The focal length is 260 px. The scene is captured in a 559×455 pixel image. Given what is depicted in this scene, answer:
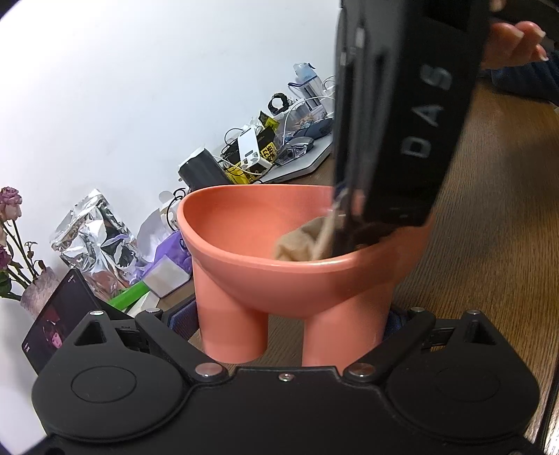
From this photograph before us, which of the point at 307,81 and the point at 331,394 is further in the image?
the point at 307,81

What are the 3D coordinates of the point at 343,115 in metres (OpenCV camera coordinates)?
(0.026, -0.052, 0.108)

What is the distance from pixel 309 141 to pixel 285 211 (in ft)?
1.430

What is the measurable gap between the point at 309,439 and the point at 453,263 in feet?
0.599

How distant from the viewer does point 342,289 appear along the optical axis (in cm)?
8.8

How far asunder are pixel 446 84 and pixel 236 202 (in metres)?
0.165

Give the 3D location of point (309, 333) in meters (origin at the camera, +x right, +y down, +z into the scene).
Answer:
(0.010, 0.041, 0.100)

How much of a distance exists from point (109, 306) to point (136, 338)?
1.239ft

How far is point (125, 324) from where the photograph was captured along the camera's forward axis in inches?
3.65

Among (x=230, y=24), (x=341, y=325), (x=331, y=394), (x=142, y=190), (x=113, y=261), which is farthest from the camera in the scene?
(x=230, y=24)

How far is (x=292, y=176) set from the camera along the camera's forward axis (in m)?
0.569

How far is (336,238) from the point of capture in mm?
104

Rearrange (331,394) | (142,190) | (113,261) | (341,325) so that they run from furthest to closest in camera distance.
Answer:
(142,190) > (113,261) > (341,325) > (331,394)

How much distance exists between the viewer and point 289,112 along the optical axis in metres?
0.835

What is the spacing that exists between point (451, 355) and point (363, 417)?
3.4 cm

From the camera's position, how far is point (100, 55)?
52.6cm

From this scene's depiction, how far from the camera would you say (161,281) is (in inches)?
19.15

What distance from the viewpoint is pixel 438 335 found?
84mm

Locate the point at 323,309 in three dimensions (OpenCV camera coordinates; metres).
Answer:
(0.014, 0.029, 0.093)

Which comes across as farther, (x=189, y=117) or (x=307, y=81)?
(x=307, y=81)

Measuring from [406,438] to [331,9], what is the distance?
1722mm

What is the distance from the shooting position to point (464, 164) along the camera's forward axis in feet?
0.805

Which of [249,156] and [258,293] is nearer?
[258,293]
